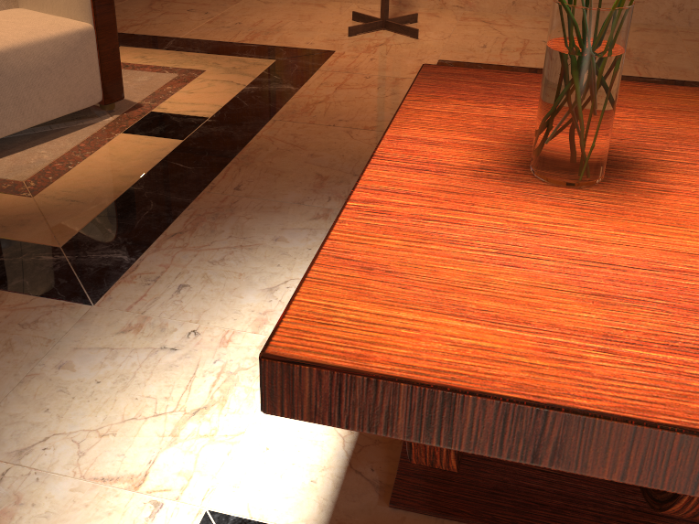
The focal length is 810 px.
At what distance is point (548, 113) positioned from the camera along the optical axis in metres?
1.26

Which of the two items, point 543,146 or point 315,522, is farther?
point 315,522

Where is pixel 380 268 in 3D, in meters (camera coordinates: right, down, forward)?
(0.04, 0.01, 1.07)

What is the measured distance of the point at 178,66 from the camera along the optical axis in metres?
3.59

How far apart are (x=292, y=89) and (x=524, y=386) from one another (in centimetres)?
265

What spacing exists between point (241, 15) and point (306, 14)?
37cm

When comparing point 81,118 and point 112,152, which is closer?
point 112,152

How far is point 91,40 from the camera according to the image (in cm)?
286

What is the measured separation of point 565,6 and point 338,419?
69 centimetres

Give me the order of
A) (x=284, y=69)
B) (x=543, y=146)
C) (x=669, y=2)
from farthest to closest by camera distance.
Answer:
1. (x=669, y=2)
2. (x=284, y=69)
3. (x=543, y=146)

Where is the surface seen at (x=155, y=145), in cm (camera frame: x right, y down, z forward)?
(-68, -40, 279)

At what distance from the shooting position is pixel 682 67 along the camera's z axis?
373 cm

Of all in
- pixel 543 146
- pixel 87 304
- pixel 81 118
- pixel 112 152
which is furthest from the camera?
pixel 81 118

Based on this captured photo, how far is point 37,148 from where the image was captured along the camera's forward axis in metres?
2.75

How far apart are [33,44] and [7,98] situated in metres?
0.21

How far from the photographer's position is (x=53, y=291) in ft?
6.49

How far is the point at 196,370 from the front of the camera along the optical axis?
173 centimetres

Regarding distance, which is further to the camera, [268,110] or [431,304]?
[268,110]

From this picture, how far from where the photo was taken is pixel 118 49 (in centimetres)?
298

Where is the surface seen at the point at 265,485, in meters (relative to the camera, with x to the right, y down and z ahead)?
(-0.15, 0.39, 1.46)

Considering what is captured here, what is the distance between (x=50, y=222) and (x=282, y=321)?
1.54 m

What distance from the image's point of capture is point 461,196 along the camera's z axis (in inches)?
49.8

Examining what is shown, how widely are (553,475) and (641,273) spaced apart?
0.52m
